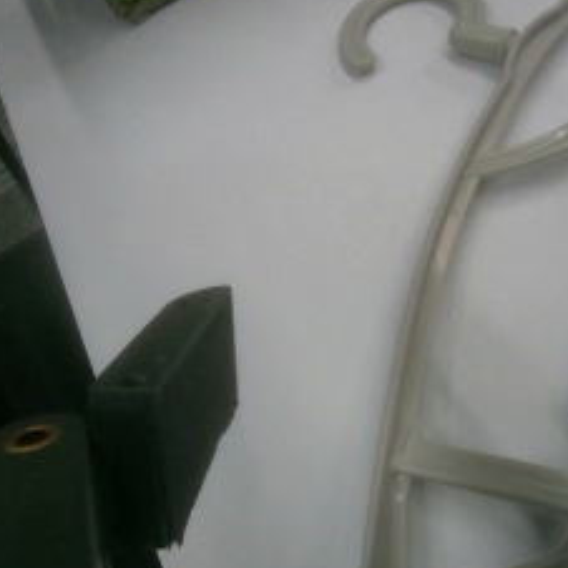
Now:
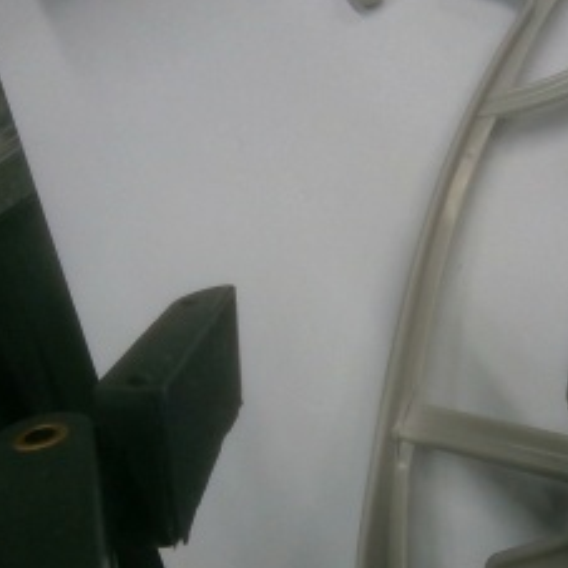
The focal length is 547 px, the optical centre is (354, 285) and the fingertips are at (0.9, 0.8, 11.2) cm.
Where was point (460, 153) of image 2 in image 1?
[448, 209]
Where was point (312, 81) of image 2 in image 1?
[310, 140]
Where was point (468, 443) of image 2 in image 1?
[461, 476]
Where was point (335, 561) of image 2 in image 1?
out of view
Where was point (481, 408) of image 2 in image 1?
[472, 444]
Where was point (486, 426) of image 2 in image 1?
[477, 460]
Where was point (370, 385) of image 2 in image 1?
[368, 423]
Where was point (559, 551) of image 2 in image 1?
out of view
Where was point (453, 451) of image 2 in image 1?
[447, 483]
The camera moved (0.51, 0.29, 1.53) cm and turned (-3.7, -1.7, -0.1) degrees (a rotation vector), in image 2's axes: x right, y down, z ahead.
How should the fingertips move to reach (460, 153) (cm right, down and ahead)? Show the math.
In image 1: (448, 209)
Lens distortion: small
Corrected for the turn = (448, 209) rotated by (3.7, 1.7, 0.1) degrees = (466, 172)
Disparity in y = 172 − 153 = 19 px
Pixels from centre = 172 − 285 = -113 px
Depth = (focal length × move down − pixels from centre × move ahead) / disparity = (547 × 0.29 − (-113) × 1.53) / 19 = (158.63 − (-172.89)) / 19 = 331.52 / 19 = 17.4 cm
Right of the camera = (x − centre x) × depth / focal length = (460 − 354) × 17.4 / 547 = 3.4 cm
Down from the camera = (y − centre y) × depth / focal length = (153 − 285) × 17.4 / 547 = -4.2 cm
Offset = (right, down, depth) − fingertips = (3.4, -4.2, 17.4) − (0.9, 0.8, 11.2) = (2.5, -5.0, 6.2) cm
Between the fingers? no
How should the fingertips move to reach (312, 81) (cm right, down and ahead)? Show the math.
In image 1: (310, 140)
Lens distortion: small
Corrected for the turn = (310, 140) rotated by (3.7, 1.7, 0.1) degrees = (326, 102)
Disparity in y = 102 − 81 = 21 px
Pixels from centre = 102 − 285 = -183 px
Depth = (focal length × move down − pixels from centre × move ahead) / disparity = (547 × 0.29 − (-183) × 1.53) / 21 = (158.63 − (-279.99)) / 21 = 438.62 / 21 = 20.9 cm
Right of the camera = (x − centre x) × depth / focal length = (312 − 354) × 20.9 / 547 = -1.6 cm
Down from the camera = (y − centre y) × depth / focal length = (81 − 285) × 20.9 / 547 = -7.8 cm
Offset = (right, down, depth) − fingertips = (-1.6, -7.8, 20.9) − (0.9, 0.8, 11.2) = (-2.5, -8.6, 9.7) cm
Between the fingers? no
